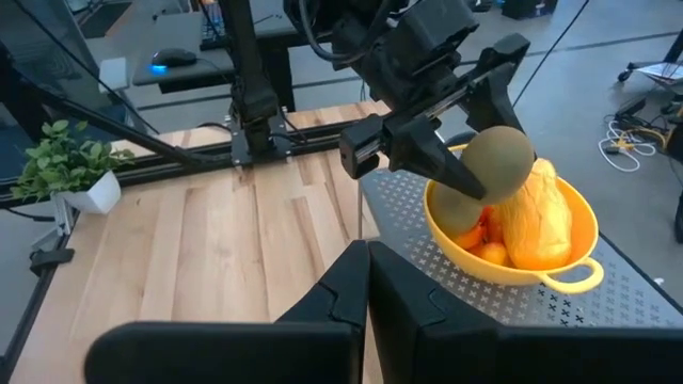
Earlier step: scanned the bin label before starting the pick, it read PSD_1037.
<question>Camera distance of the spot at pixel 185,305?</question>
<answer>~0.51 m</answer>
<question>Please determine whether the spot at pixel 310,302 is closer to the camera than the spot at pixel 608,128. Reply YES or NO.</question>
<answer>YES</answer>
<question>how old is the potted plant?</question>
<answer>Can't tell from a photo.</answer>
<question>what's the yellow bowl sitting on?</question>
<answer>A grey perforated surface.</answer>
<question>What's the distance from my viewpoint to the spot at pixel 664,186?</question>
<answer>~1.86 m</answer>
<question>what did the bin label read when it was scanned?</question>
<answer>The bin label read PSD_1037.</answer>
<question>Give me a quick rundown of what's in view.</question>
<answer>A black robot arm has its gripper at a round, tan-green object over a yellow bowl of orange and yellow items, which sits on a grey perforated surface. To the left is a wooden tabletop with a small potted plant at its edge. Behind it are a desk with a mouse and a grey floor with some cables.</answer>
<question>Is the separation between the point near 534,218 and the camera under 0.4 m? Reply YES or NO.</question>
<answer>YES</answer>
